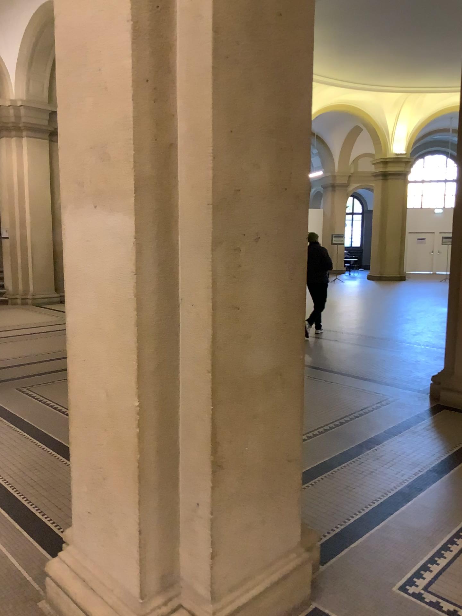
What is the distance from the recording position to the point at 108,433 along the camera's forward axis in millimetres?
1983

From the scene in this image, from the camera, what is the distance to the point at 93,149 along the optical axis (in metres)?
1.88

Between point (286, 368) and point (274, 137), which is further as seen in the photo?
point (286, 368)

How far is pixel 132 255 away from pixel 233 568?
1.25m

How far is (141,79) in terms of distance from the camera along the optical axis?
5.54ft

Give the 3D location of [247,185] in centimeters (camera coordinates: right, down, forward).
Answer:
(6, -41, 182)

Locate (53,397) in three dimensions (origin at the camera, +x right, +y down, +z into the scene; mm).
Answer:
(-1697, 918, 4891)

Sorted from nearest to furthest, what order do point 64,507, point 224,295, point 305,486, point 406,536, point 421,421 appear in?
point 224,295, point 406,536, point 64,507, point 305,486, point 421,421

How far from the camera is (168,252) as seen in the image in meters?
1.84

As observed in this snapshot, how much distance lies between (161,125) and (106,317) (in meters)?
0.73

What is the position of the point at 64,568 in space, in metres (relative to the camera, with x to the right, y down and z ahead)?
(-0.71, 1.15, 2.20)

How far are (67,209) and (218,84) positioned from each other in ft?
2.42

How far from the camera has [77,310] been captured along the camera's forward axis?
78.9 inches

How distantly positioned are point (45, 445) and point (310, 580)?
238cm

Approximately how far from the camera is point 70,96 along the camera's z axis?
1936 mm

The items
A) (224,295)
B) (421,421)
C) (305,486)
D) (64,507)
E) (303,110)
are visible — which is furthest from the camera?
(421,421)

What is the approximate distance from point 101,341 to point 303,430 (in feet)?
8.95

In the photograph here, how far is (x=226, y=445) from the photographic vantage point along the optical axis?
1877mm

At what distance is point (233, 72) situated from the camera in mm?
1725

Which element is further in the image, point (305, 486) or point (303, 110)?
point (305, 486)

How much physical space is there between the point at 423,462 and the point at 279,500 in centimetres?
203

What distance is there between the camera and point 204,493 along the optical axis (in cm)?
187

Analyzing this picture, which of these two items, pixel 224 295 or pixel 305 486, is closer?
pixel 224 295
